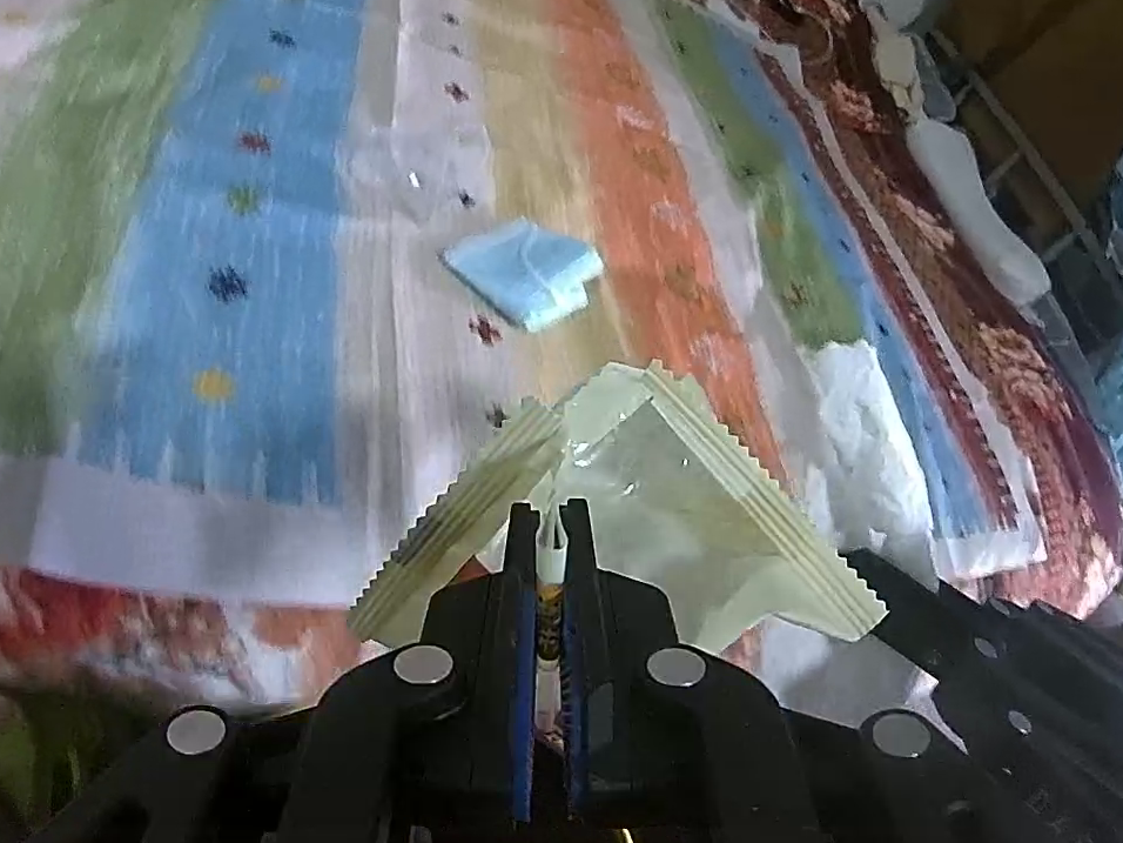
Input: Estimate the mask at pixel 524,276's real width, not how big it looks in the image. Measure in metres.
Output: A gripper closing on the mask at pixel 524,276 needs an opening of about 0.090 metres.
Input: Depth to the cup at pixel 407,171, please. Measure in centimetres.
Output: The camera is separated from the cup at pixel 407,171 by 45.4 centimetres.
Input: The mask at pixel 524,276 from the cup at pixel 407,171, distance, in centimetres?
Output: The segment joining the mask at pixel 524,276 and the cup at pixel 407,171 has a length of 11.1 centimetres.
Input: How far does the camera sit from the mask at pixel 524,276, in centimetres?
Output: From where the picture was taken, the mask at pixel 524,276 is about 42.4 centimetres away.
